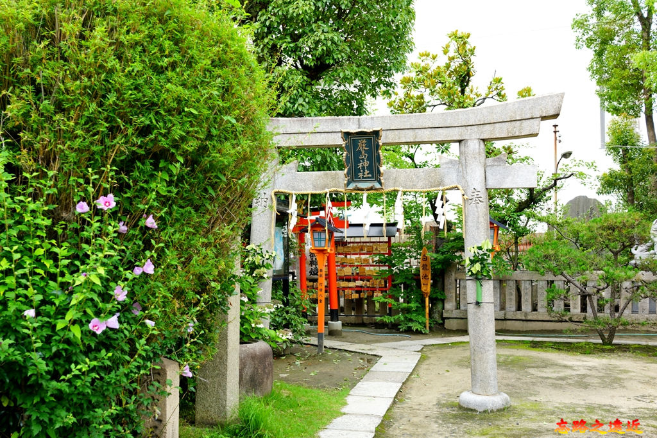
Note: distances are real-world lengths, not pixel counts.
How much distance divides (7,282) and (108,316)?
0.48 metres

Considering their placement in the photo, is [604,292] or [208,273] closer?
[208,273]

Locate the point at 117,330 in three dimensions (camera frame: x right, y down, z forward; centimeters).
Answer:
(-110, 58, 274)

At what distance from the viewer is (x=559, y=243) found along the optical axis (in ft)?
35.3

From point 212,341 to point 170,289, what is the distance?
0.94 meters

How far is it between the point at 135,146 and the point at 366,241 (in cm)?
1199

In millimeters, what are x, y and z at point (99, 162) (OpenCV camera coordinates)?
(-1222, -299, 2812)

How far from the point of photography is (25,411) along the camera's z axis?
8.32 ft

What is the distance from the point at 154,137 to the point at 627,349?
1032 cm

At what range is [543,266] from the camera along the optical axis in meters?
10.4

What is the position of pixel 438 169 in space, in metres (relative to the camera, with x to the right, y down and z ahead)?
(1.39, -0.63, 6.69)

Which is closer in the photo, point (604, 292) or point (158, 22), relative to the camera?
point (158, 22)

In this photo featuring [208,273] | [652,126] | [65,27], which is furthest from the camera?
[652,126]

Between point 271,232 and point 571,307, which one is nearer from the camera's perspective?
point 271,232

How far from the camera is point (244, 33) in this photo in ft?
11.7

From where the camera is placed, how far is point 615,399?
669 cm

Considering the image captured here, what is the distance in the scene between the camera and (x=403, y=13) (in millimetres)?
11844

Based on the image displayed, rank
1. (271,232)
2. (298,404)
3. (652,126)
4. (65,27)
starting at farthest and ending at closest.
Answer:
(652,126)
(271,232)
(298,404)
(65,27)

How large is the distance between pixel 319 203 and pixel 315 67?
300 centimetres

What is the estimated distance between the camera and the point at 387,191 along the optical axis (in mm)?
6883

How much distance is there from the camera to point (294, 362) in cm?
865

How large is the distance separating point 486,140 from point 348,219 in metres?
9.49

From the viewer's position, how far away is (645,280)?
11.4 meters
